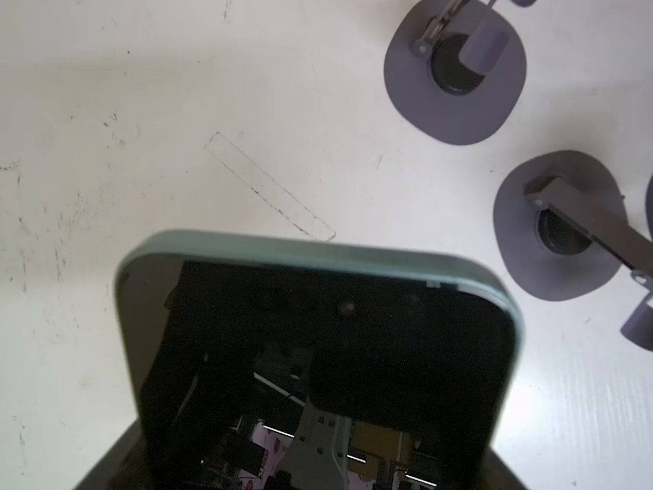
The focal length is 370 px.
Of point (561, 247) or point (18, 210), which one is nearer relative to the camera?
point (18, 210)

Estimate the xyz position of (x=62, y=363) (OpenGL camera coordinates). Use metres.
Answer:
(-0.152, -0.063, -0.202)

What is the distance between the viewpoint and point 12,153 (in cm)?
19.6

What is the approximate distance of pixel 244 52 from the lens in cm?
20.9

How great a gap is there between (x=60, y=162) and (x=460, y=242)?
0.239 m

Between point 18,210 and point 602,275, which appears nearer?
point 18,210

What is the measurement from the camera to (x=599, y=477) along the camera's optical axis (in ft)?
0.783

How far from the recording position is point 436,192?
22.4 centimetres

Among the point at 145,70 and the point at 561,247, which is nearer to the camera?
the point at 145,70

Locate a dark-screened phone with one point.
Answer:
(312, 358)

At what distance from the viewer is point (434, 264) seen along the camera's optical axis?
62mm

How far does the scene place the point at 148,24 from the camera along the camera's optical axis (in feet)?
0.666

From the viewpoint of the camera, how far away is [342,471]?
77 mm

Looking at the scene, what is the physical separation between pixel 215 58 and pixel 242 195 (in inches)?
3.04

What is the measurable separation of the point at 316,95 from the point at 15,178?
0.591ft

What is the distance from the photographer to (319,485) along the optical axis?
7.3cm

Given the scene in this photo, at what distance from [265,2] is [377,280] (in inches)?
8.25

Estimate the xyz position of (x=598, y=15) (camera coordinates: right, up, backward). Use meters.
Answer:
(0.168, 0.134, -0.233)
